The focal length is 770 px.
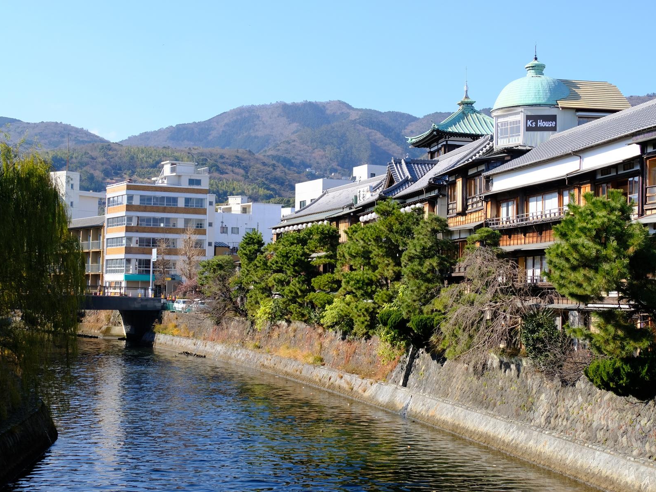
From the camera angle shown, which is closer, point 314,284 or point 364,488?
point 364,488

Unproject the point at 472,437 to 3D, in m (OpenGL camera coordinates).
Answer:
(6.55, -8.64, -34.66)

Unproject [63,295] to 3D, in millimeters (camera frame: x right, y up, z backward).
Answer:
(-9894, -1848, -28762)

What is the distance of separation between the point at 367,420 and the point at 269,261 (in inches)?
1060

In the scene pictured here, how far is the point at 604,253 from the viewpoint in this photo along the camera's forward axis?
24415 millimetres

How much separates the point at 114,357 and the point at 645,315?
49551 mm

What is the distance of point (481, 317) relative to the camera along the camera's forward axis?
117 feet

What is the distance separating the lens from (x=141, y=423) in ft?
125

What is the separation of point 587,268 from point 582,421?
734 centimetres

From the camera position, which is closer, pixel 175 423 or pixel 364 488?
pixel 364 488

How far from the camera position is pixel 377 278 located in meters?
48.0

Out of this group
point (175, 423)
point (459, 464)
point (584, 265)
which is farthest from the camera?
point (175, 423)

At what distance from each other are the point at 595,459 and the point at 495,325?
8964mm

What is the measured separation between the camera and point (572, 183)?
37262 mm

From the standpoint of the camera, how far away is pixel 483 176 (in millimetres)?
44368

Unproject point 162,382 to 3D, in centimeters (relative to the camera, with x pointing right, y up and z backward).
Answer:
(-1134, -937, -5286)

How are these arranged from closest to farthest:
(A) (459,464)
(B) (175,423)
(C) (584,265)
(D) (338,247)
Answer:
(C) (584,265), (A) (459,464), (B) (175,423), (D) (338,247)

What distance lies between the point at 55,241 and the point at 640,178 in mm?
23411

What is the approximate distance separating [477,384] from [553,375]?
6.08 meters

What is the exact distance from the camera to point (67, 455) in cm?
3061

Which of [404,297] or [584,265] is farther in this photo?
[404,297]

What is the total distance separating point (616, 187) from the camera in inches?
1361

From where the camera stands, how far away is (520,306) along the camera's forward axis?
34.6 metres
